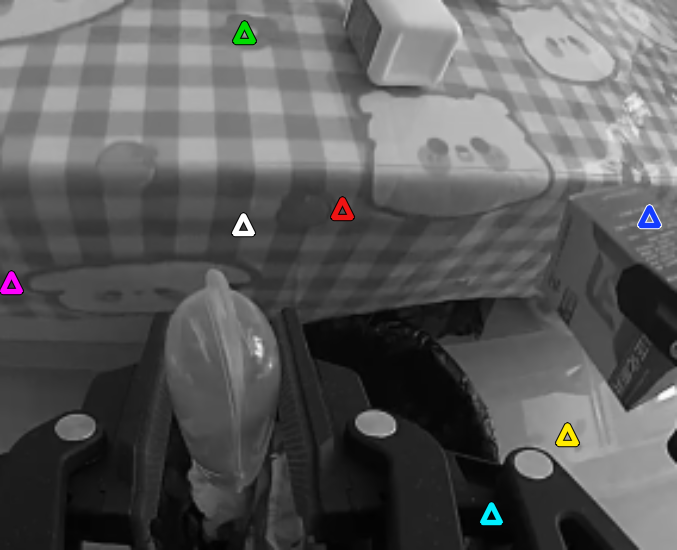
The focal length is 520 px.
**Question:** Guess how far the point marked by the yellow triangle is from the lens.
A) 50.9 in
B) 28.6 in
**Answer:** B

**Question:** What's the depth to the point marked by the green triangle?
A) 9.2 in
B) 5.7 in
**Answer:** A

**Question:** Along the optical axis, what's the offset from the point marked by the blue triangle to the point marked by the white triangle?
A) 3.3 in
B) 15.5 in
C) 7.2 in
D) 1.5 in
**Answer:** D

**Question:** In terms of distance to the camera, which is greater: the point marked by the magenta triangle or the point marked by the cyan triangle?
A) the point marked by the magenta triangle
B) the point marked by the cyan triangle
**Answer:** A

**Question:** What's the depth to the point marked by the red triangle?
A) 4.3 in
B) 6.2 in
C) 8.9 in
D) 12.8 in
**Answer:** C

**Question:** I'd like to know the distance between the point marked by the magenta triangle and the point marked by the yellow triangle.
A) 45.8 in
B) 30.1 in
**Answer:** B

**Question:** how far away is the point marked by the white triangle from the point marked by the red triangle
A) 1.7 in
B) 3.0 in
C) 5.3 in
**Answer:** A

